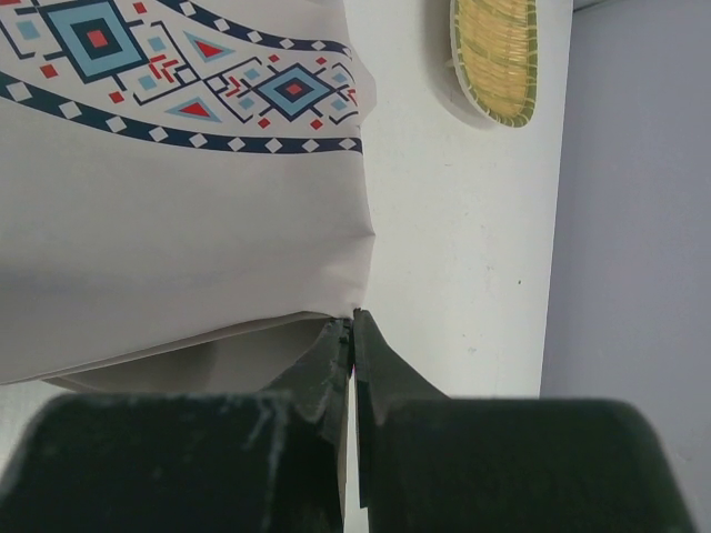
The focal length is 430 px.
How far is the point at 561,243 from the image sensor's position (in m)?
0.64

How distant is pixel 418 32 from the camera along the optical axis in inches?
14.92

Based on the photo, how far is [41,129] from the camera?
186 mm

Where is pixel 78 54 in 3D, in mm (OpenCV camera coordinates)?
(-128, -99, 196)

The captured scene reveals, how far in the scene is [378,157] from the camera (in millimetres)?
348

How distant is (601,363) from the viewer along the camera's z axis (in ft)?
1.94

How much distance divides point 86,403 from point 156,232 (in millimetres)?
178

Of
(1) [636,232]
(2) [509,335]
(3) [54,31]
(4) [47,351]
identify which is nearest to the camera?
(4) [47,351]

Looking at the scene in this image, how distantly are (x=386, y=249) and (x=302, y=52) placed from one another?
0.536 ft

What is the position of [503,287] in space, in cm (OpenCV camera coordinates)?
(17.3, 2.1, 51.0)

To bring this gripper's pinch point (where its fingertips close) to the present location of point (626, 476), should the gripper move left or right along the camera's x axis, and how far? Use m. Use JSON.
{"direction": "right", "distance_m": 0.020}

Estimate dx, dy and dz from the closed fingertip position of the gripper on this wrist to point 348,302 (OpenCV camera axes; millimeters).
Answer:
(-2, -5, 18)

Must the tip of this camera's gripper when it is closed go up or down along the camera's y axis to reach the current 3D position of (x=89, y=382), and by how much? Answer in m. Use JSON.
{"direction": "down", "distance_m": 0.032}

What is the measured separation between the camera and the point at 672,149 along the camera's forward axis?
566mm

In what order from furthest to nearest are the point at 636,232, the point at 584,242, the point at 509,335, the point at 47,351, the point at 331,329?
the point at 584,242 → the point at 636,232 → the point at 509,335 → the point at 47,351 → the point at 331,329

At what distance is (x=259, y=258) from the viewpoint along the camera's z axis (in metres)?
0.20

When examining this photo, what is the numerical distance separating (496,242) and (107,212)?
405mm

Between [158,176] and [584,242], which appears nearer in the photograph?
[158,176]

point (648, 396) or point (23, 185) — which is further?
point (648, 396)

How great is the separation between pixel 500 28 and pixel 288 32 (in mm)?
307

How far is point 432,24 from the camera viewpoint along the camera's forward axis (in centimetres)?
39.5

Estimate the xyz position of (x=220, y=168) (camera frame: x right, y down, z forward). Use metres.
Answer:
(-0.068, -0.050, 0.213)

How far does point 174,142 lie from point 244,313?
0.10 metres

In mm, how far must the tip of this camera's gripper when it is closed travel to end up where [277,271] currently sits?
56

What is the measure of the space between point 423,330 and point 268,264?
0.774ft

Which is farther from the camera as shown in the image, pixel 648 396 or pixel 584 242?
pixel 584 242

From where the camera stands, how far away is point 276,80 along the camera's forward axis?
23.9 centimetres
